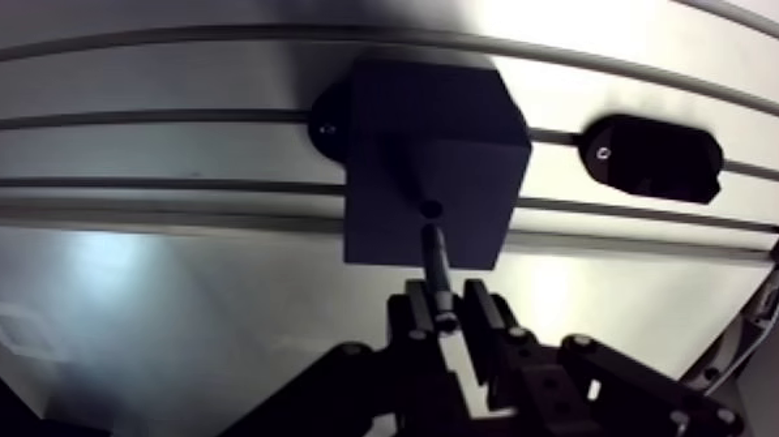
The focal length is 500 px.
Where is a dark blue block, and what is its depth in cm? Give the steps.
Location: (432, 157)
Edge pixels: (347, 161), (525, 169)
Apparent span = √((525 − 347)² + (169 − 161)²) = 178 px
True span ≈ 7.3 cm
Distance from the camera = focal length × true span / apparent span = 500 × 7.3 / 178 = 20.5 cm
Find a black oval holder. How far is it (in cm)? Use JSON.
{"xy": [654, 157], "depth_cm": 23.8}
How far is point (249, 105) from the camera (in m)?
0.257
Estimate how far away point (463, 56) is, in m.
0.232
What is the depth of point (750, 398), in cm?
200.4
